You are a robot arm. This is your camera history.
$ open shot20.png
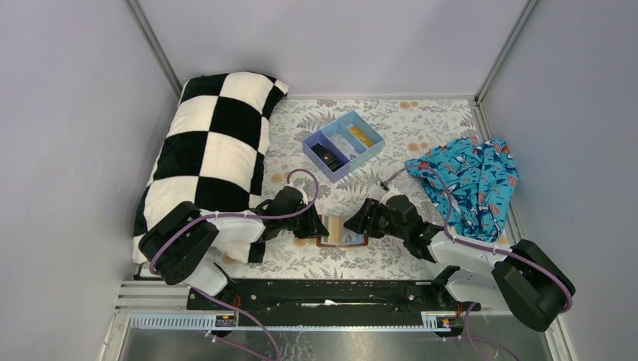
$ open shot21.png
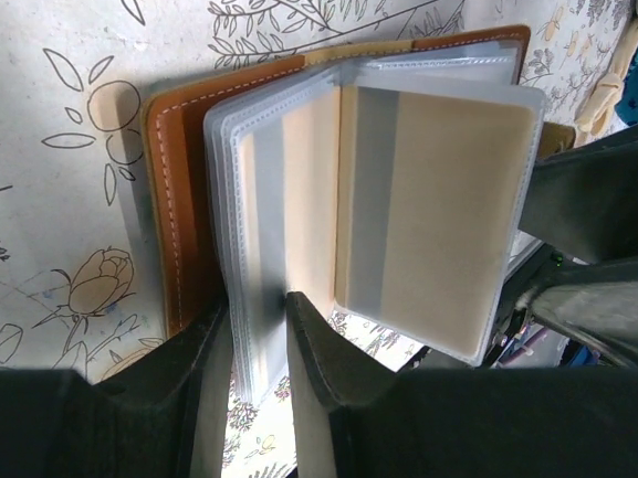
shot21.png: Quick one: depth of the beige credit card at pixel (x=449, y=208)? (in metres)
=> 0.144
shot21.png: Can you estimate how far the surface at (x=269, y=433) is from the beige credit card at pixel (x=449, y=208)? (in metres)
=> 0.128
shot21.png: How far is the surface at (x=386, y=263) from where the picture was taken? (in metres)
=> 0.166
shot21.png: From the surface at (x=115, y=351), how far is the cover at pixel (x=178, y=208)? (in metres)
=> 0.046
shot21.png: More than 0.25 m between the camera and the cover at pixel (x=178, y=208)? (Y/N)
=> N
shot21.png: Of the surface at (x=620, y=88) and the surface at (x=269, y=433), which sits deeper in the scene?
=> surface at (x=620, y=88)
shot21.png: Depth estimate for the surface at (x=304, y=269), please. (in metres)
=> 0.159
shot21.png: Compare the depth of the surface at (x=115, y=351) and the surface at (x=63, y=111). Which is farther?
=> surface at (x=115, y=351)
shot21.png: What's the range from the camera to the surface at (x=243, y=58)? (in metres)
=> 0.125
